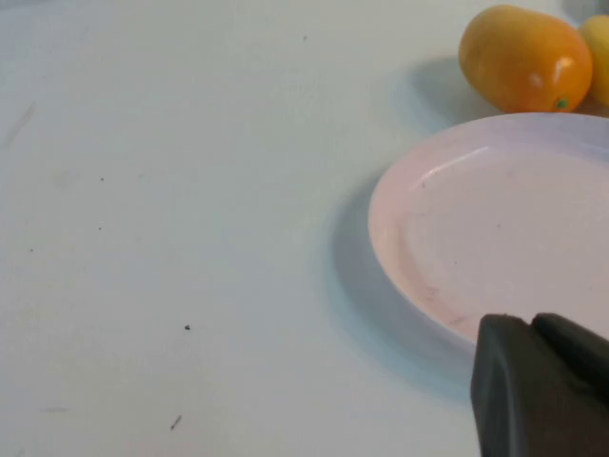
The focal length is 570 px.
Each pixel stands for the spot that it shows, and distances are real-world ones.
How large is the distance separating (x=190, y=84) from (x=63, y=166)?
0.131 m

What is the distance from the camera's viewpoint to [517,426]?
0.236ft

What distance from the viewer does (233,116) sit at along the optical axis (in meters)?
0.439

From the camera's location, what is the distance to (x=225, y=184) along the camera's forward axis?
14.81 inches

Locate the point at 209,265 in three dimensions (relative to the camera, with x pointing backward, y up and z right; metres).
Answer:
(-0.322, -0.016, -0.051)

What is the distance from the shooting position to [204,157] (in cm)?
40.3

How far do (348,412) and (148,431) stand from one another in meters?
0.087

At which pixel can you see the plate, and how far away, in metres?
(514, 219), 0.312 metres

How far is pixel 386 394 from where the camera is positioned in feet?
0.814

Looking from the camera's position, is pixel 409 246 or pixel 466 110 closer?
pixel 409 246

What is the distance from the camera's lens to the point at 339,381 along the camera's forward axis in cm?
25.6

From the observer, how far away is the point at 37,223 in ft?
1.210

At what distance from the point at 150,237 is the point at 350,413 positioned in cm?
16.8

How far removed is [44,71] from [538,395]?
0.556m

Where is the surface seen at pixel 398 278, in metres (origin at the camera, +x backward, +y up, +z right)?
(-0.288, -0.021, 0.049)

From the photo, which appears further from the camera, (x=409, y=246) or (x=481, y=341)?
(x=409, y=246)

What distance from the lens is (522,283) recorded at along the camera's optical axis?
0.280 metres

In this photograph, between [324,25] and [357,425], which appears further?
[324,25]
